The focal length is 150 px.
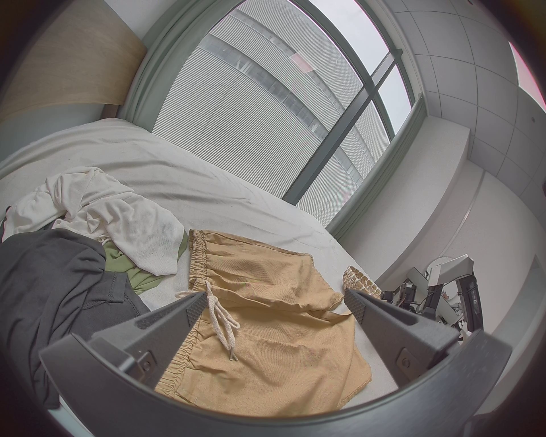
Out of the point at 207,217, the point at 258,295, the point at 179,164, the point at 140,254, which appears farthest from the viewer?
the point at 179,164

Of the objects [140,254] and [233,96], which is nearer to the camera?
[140,254]

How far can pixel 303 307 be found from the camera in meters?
0.29

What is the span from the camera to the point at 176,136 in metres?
0.83

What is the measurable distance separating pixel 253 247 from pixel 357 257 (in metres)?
1.89

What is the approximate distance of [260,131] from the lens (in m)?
1.06

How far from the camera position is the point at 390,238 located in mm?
1562

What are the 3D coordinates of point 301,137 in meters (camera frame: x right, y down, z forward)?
(0.263, -0.744, 1.225)

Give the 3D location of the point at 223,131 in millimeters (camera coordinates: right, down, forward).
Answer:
(-363, -647, 959)

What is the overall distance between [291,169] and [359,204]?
3.349 feet

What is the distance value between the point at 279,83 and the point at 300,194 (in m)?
1.00

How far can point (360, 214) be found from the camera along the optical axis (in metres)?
1.84

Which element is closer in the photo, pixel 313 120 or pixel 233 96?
pixel 233 96

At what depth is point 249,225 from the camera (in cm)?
52.0

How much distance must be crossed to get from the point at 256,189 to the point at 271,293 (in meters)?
0.88

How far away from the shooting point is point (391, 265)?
4.930ft

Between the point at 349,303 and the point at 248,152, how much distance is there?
1221 millimetres

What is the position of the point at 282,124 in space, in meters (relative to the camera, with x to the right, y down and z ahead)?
(0.080, -0.789, 1.093)

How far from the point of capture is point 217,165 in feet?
3.51

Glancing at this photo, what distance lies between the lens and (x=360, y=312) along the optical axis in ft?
0.23

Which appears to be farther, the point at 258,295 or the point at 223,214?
the point at 223,214

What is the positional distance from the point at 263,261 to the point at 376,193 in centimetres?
204.2

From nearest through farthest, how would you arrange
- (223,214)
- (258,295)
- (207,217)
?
(258,295) → (207,217) → (223,214)
